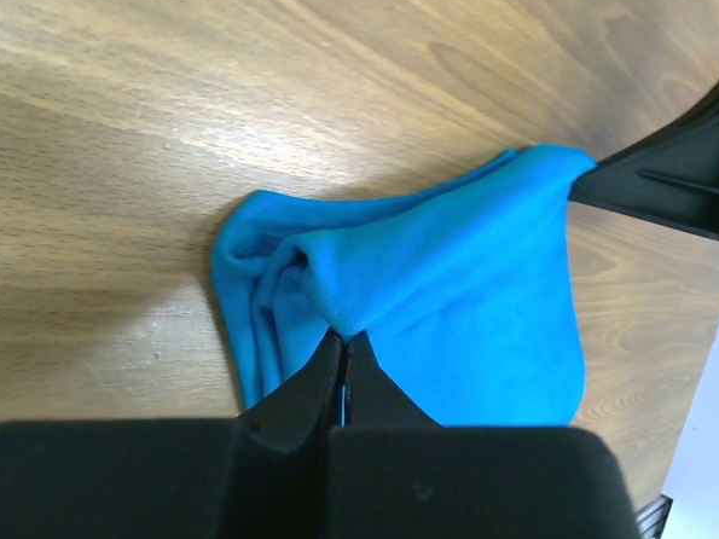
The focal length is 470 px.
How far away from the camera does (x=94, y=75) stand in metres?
0.134

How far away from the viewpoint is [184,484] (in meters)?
0.031

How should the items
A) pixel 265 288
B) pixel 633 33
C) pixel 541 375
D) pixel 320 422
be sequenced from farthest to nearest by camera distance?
pixel 633 33
pixel 541 375
pixel 265 288
pixel 320 422

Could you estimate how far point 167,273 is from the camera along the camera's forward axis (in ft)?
0.526

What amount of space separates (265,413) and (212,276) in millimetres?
100

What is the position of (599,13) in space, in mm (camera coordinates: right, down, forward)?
(145, -154, 284)

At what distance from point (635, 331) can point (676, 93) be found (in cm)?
21.9

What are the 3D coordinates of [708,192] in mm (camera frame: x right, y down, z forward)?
(186, -41, 246)

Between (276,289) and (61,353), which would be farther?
(276,289)

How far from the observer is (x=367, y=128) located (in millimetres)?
197

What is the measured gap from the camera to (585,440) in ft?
0.105

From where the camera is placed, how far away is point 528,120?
0.869 ft

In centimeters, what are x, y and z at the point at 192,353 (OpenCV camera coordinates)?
(-6.1, 3.1, 17.3)

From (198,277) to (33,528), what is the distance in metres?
0.144

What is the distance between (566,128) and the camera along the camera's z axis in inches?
11.45

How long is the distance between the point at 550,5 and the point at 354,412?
0.260 metres

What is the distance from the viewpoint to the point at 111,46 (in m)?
0.135

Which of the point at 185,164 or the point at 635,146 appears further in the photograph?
the point at 635,146

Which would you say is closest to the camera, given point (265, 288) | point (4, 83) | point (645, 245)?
point (4, 83)

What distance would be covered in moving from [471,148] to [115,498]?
235mm

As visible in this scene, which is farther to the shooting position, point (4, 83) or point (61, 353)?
point (61, 353)

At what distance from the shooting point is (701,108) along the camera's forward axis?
0.825ft

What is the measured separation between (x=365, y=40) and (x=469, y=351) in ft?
0.502
